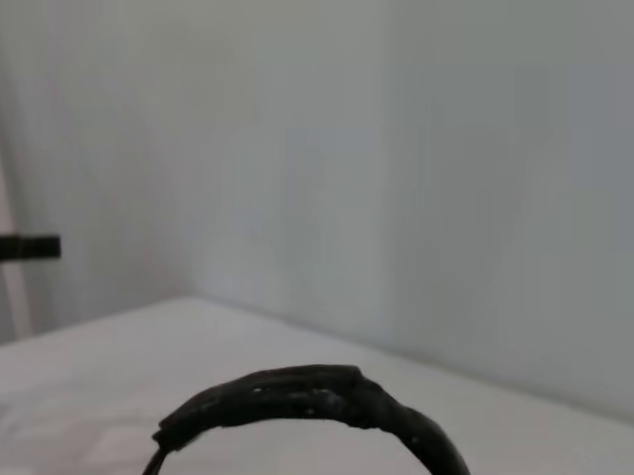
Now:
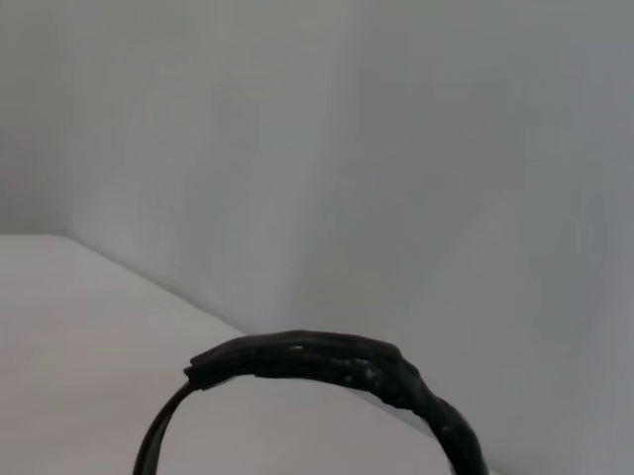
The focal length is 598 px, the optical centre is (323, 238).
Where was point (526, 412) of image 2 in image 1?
out of view
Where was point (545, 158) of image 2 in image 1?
[591, 93]
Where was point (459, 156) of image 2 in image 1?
[509, 116]
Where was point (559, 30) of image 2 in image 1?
out of view
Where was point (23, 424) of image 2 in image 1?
[190, 449]
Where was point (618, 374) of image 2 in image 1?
out of view
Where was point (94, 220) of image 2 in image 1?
[211, 265]
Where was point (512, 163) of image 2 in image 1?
[561, 107]
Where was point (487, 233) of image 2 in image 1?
[557, 179]
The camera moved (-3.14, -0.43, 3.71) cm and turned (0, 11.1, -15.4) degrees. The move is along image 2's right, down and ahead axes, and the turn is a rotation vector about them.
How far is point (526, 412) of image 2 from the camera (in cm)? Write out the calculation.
Same point in image 1: out of view, so can't triangulate
Depth ≈ 45.3 cm
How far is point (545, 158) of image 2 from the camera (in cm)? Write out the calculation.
Same point in image 1: (591, 93)
Lens distortion: small
With the camera's turn undone = (591, 93) rotated by (0, -11.1, 15.4) degrees = (489, 159)
Parallax in x = 489 − 545 = -56 px
Pixels from centre = 489 − 323 = 166 px
Depth = (focal length × move right − pixels from centre × move ahead) / parallax = (598 × (-3.14) − 166 × 3.71) / (-56) = (-1877.72 − 615.86) / (-56) = -2493.58 / (-56) = 44.5 cm
